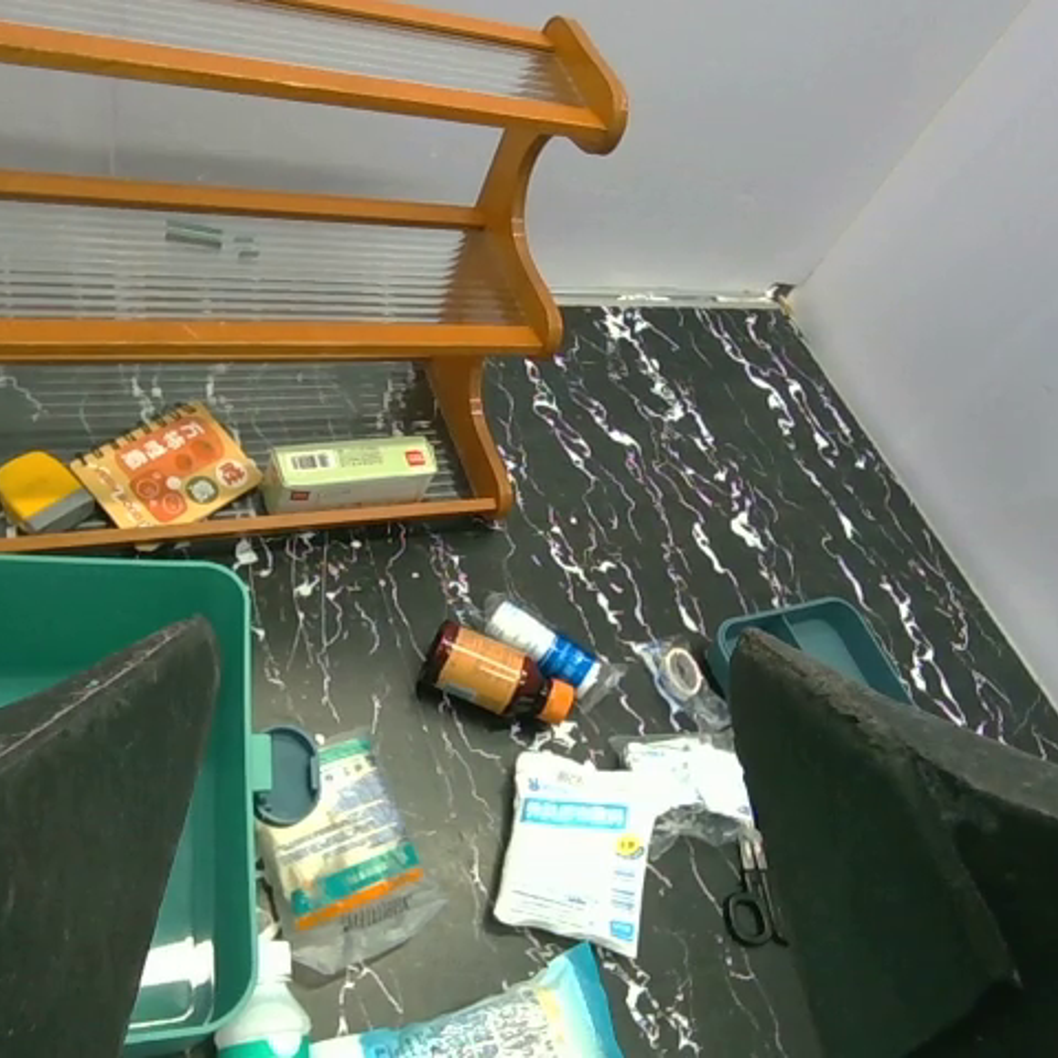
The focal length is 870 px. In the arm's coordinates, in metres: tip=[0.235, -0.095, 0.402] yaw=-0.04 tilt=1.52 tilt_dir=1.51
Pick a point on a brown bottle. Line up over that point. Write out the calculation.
Brown bottle: pixel (472, 666)
Where the gripper would land: (244, 957)
Error right in the picture ≈ 0.123 m
Error up in the picture ≈ 0.193 m
Picture right, in the arm's axes = (cos(yaw), sin(yaw)) = (cos(-0.04), sin(-0.04)) = (0.999, -0.040)
Picture up, in the arm's axes = (-sin(yaw), cos(yaw)) = (0.040, 0.999)
Move = error right * picture right + error up * picture up = 0.123 * (0.999, -0.040) + 0.193 * (0.040, 0.999) = (0.131, 0.188) m
Goal = tip + move = (0.235, -0.095) + (0.131, 0.188) = (0.366, 0.093) m
Distance to move = sqrt(0.131^2 + 0.188^2) = 0.229 m
Lined up already (within 0.02 m)? 0.229 >= 0.02, so no
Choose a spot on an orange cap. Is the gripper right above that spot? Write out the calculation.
Orange cap: pixel (560, 693)
Where the gripper would land: (244, 957)
Error right in the picture ≈ 0.188 m
Error up in the picture ≈ 0.189 m
Picture right, in the arm's axes = (cos(yaw), sin(yaw)) = (cos(-0.04), sin(-0.04)) = (0.999, -0.040)
Picture up, in the arm's axes = (-sin(yaw), cos(yaw)) = (0.040, 0.999)
Move = error right * picture right + error up * picture up = 0.188 * (0.999, -0.040) + 0.189 * (0.040, 0.999) = (0.195, 0.181) m
Goal = tip + move = (0.235, -0.095) + (0.195, 0.181) = (0.430, 0.086) m
Distance to move = sqrt(0.195^2 + 0.181^2) = 0.266 m
Lined up (within 0.02 m)? 0.266 >= 0.02, so no
